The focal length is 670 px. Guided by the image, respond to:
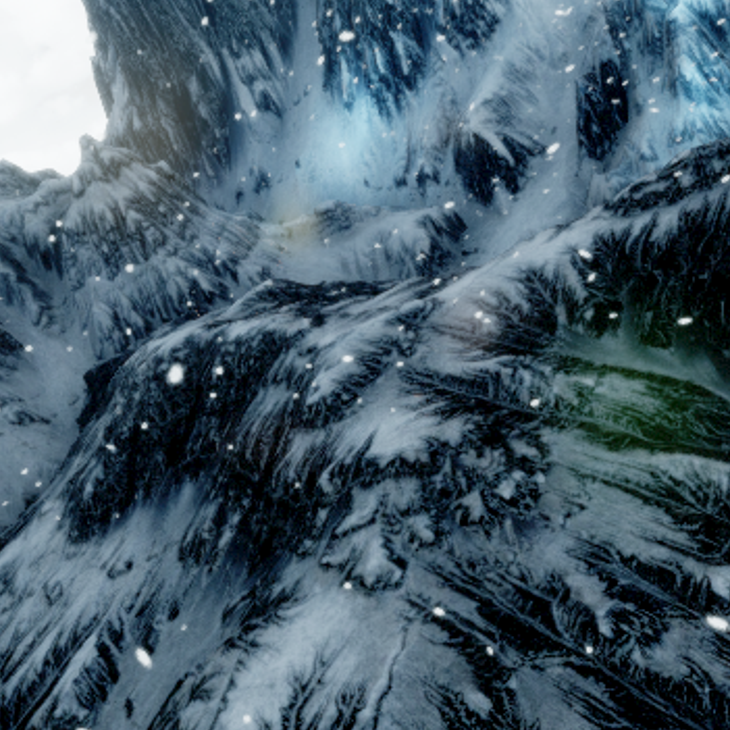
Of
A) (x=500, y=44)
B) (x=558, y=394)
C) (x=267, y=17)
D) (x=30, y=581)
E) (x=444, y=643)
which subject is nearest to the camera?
(x=444, y=643)

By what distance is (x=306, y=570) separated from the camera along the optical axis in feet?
20.0

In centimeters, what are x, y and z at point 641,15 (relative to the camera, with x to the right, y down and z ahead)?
(596, -751, 1325)

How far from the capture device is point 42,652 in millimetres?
8601

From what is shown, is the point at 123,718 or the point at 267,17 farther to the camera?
the point at 267,17

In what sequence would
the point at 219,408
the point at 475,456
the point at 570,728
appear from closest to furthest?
the point at 570,728 < the point at 475,456 < the point at 219,408

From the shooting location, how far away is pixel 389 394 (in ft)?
22.9

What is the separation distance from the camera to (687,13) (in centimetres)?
1234

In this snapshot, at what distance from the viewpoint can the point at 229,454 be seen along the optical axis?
8682 mm

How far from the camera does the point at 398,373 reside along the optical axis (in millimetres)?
7220

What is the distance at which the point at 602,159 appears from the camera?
14.8m

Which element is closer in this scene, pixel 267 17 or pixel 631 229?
pixel 631 229

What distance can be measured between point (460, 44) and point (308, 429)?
56.7ft

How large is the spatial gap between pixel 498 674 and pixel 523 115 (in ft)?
52.9

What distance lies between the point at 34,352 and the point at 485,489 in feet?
48.3

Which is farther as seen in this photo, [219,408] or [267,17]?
[267,17]

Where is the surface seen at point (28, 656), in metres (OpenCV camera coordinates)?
(-4.14, 3.49, 8.90)

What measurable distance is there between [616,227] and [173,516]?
6.55 metres

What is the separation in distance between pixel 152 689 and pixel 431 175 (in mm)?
16290

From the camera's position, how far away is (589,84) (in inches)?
574

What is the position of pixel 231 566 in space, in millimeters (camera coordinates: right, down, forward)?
(-1409, 2078, 7514)

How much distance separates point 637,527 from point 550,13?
1852 centimetres

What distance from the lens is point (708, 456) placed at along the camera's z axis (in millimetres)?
5022
